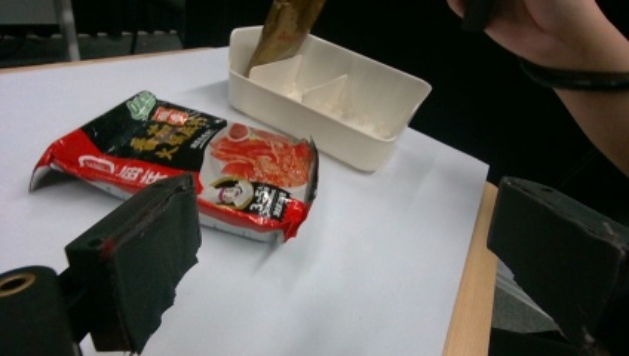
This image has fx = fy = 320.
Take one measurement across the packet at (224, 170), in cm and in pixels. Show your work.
Real size ≈ 19.7 cm
Opposite edges: (66, 136), (314, 190)
Size in pixels = √((314 − 66)² + (190 − 136)²) = 254 px
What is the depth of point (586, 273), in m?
0.064
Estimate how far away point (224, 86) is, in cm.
46.6
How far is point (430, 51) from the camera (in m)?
0.799
